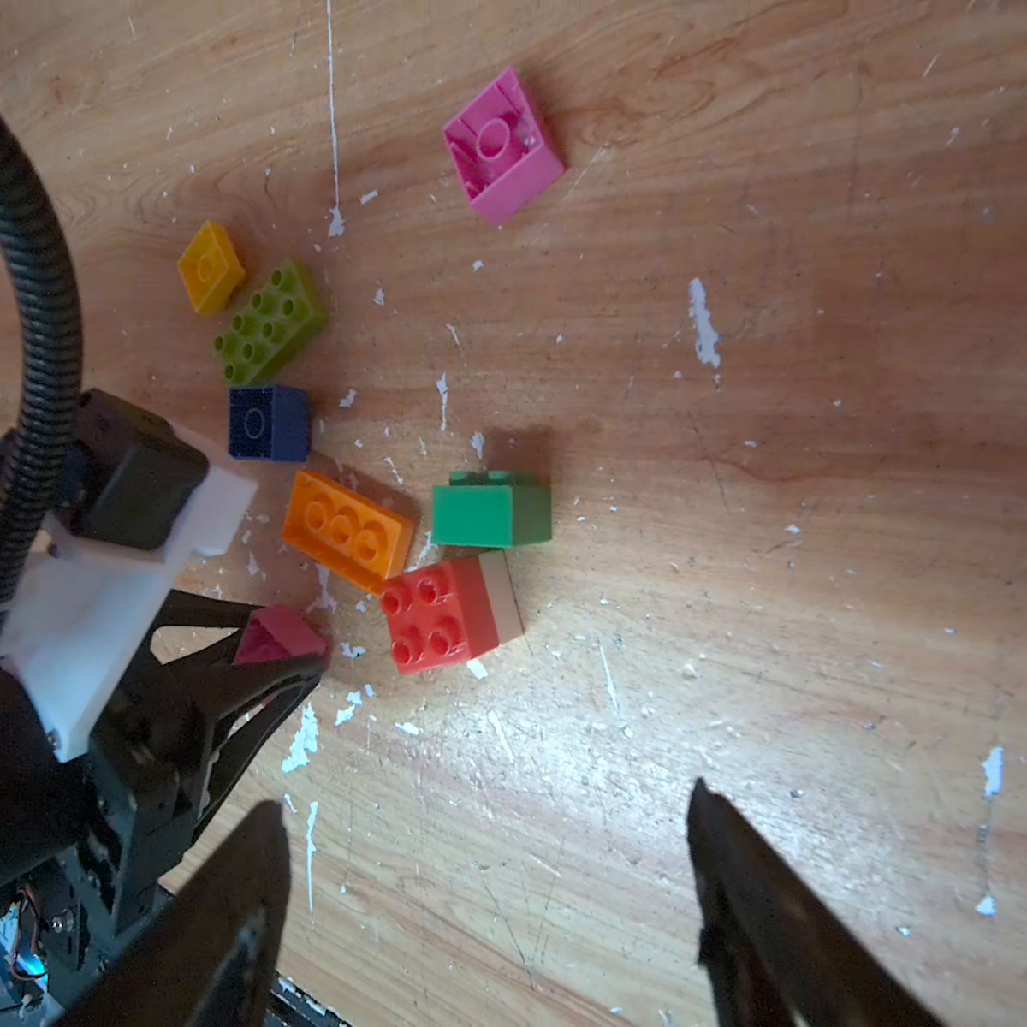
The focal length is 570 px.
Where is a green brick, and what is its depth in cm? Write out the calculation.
Location: (492, 511)
Edge pixels: (433, 510), (550, 510)
Span in the image = 550 - 433 = 117 px
Actual span: about 4.2 cm
Depth = focal length * actual span / span in the image = 570 * 4.2 / 117 = 20.5 cm
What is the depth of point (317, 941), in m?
0.276
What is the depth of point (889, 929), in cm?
16.3
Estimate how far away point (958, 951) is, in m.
0.156
